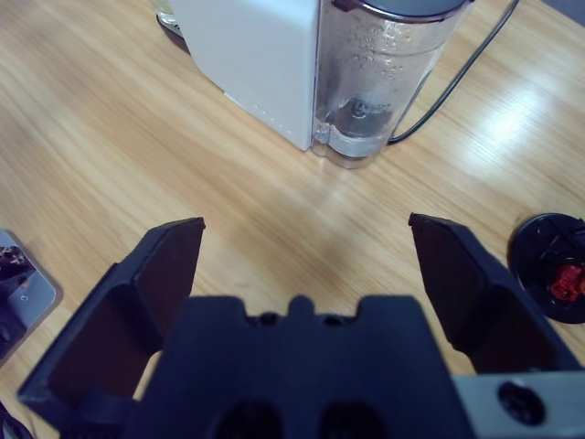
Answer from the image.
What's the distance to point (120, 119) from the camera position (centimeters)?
31.1 cm

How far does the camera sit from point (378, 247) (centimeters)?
27.4 cm

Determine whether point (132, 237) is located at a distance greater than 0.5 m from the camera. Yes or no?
No

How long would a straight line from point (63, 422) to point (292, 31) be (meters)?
0.211 m

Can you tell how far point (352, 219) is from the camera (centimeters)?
28.2 cm

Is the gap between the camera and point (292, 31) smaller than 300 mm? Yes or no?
Yes

